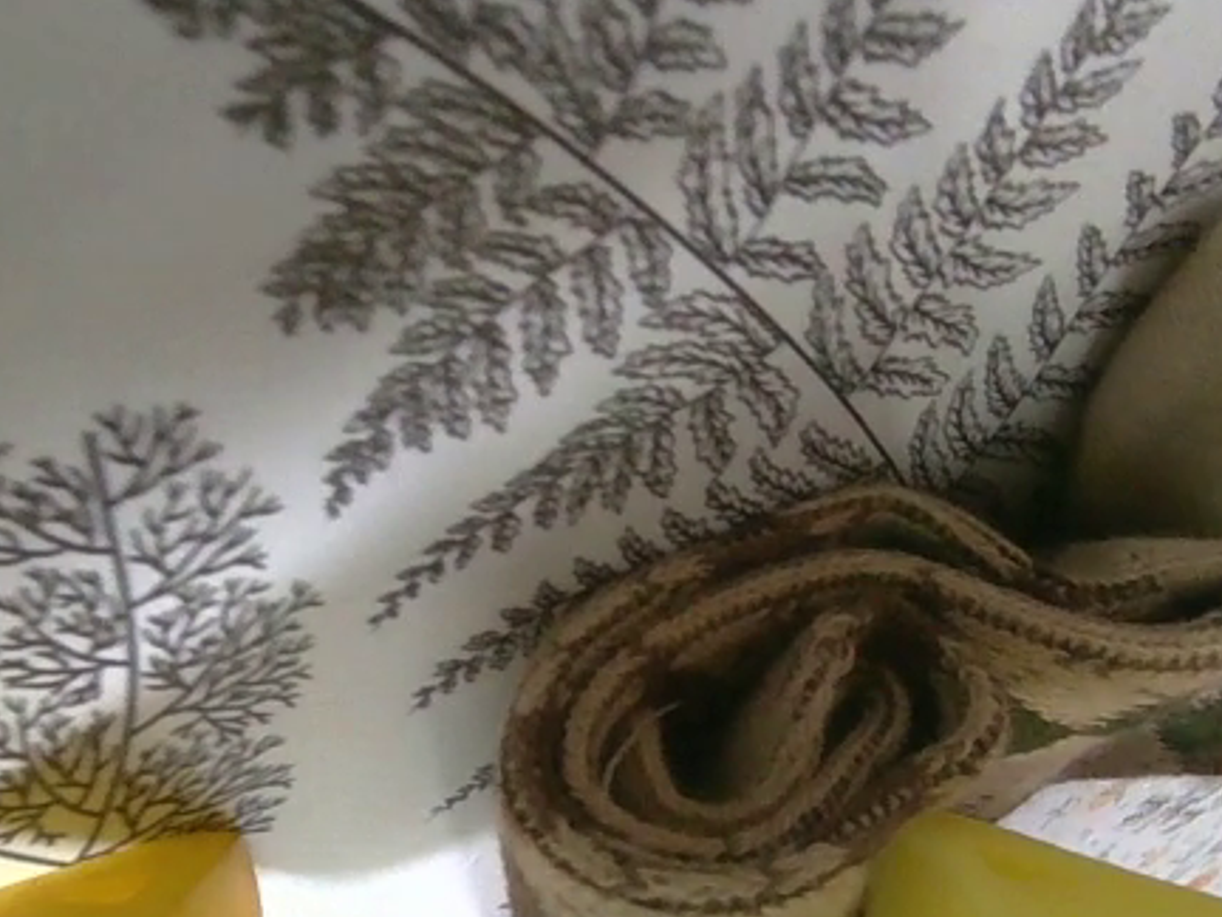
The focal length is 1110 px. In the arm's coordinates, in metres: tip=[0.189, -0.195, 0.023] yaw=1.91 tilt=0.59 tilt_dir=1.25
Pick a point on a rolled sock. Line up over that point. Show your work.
Rolled sock: pixel (762, 754)
Spot straight below the gripper: (565, 872)
Offset right in the image: about 0.016 m
Offset up in the image: about 0.011 m
Image right, in the arm's axes = (cos(yaw), sin(yaw)) = (cos(1.91), sin(1.91)) = (-0.333, 0.943)
Image up, in the arm's axes = (-sin(yaw), cos(yaw)) = (-0.943, -0.333)
Move = offset right * image right + offset up * image up = 0.016 * (-0.333, 0.943) + 0.011 * (-0.943, -0.333) = (-0.016, 0.011) m
Goal = tip + move = (0.189, -0.195) + (-0.016, 0.011) = (0.173, -0.184) m
Length of the move = sqrt((-0.016)^2 + 0.011^2) = 0.019 m
Lined up before the move (within 0.02 m)? 0.019 < 0.02, so yes
